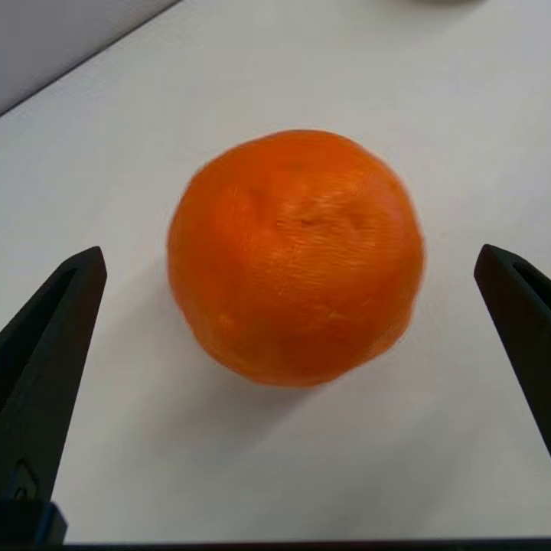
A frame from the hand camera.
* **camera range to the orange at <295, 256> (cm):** 12
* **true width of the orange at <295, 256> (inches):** 3
